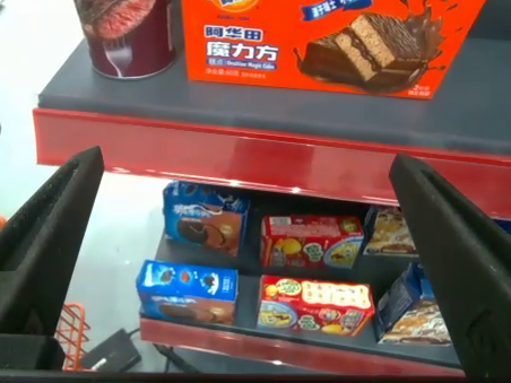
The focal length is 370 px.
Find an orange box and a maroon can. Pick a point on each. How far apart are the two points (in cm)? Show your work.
Orange box: pixel (354, 34), depth ≈ 22.6 cm
Maroon can: pixel (122, 3), depth ≈ 23.4 cm
Offset in the image plane ≈ 14.5 cm
Depth offset = 23.4 - 22.6 = 0.8 cm
Straight-line distance = √(offset in the image plane² + depth offset²) = √(14.5² + 0.8²) = 14.5 cm
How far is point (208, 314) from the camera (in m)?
0.51
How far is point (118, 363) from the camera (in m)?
0.88
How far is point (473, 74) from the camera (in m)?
0.27
